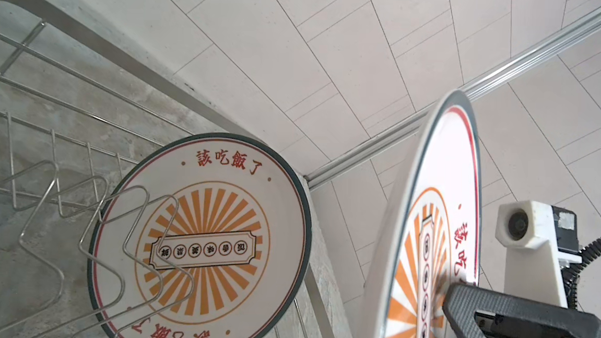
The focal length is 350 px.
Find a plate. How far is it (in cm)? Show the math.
Position in the image: (202, 235)
Endpoints: (122, 180), (276, 322)
Apparent size = sqrt((276 - 122)^2 + (322 - 180)^2) = 209 px
Actual size ≈ 16.7 cm
Depth = focal length * actual size / apparent size = 350 * 16.7 / 209 = 28.0 cm
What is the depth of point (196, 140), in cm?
30.0
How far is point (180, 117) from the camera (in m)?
0.48
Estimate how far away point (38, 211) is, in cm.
26.5
